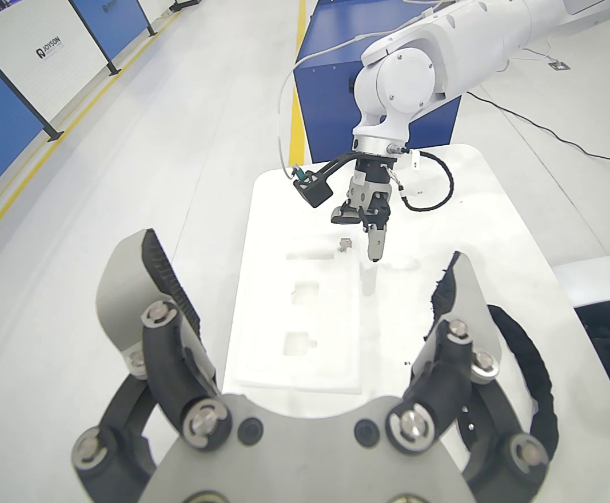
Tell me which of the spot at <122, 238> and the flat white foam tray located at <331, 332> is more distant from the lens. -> The spot at <122, 238>
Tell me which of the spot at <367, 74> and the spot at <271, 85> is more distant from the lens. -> The spot at <271, 85>
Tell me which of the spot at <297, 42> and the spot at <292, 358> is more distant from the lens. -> The spot at <297, 42>
